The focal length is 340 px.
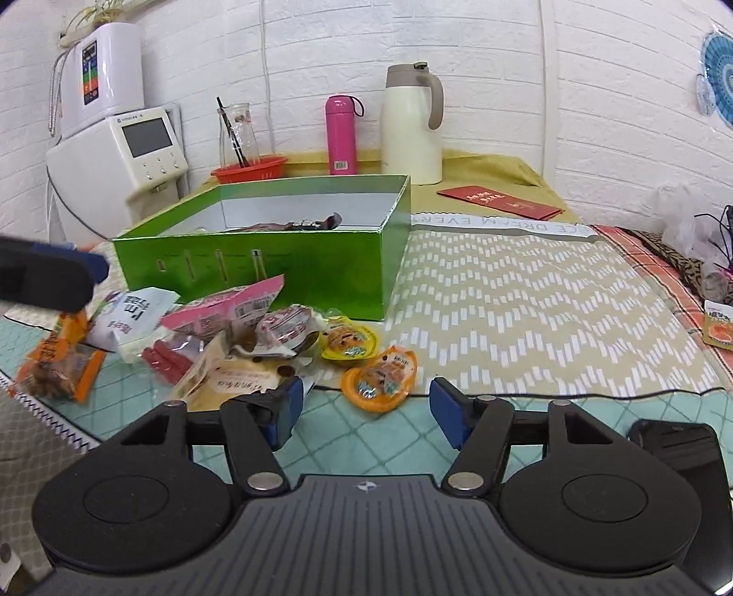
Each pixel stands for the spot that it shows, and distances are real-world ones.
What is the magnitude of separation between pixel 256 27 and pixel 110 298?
77.9 cm

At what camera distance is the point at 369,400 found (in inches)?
6.98

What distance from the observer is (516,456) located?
143mm

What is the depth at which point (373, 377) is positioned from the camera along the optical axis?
185 millimetres

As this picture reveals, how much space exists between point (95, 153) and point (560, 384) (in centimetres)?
102.3

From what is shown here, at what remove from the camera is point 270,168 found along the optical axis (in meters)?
0.69

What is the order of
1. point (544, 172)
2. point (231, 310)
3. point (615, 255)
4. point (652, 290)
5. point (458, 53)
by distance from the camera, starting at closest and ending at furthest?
1. point (231, 310)
2. point (652, 290)
3. point (615, 255)
4. point (458, 53)
5. point (544, 172)

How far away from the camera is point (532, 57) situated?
57.1 centimetres

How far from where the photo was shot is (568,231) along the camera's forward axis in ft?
1.34

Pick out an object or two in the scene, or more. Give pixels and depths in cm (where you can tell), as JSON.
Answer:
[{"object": "white packet", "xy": [133, 321], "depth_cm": 23.5}, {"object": "pink packet", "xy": [229, 307], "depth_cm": 19.2}, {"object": "green box", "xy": [257, 257], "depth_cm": 24.6}, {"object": "pale tan packet", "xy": [229, 381], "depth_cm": 18.5}, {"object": "worktop", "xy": [527, 312], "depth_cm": 24.6}, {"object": "orange bag", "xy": [60, 362]}]

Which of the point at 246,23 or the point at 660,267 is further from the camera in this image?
the point at 246,23

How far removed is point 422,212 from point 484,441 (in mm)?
460

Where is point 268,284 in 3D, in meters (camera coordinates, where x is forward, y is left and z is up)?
(0.206, 0.062, 0.008)

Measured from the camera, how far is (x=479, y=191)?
0.58 metres

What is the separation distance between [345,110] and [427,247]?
0.47 meters

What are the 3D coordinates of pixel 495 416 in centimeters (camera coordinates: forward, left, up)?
(8.5, -3.5, -3.2)

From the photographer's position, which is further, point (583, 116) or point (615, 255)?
point (583, 116)

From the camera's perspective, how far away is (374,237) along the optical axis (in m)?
0.22
